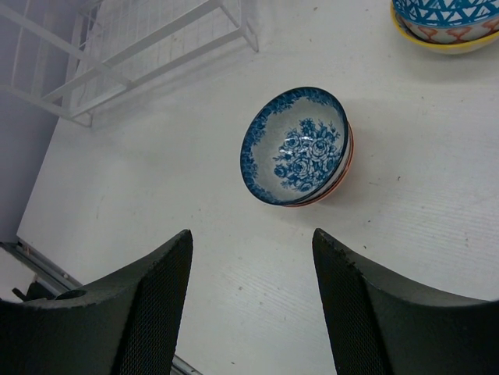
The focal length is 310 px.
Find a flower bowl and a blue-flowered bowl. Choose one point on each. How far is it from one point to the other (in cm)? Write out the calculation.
Flower bowl: at (465, 47), depth ~ 26.2 cm
Blue-flowered bowl: at (295, 142), depth ~ 33.8 cm
Offset in the image plane ~ 15.5 cm
Depth offset = 33.8 - 26.2 = 7.6 cm
Distance = sqrt(offset in the image plane**2 + depth offset**2) = sqrt(15.5**2 + 7.6**2) = 17.3 cm
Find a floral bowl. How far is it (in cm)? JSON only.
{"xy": [433, 27], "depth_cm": 25.4}
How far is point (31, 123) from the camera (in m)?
0.686
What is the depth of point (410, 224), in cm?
29.1
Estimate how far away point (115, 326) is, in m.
0.066
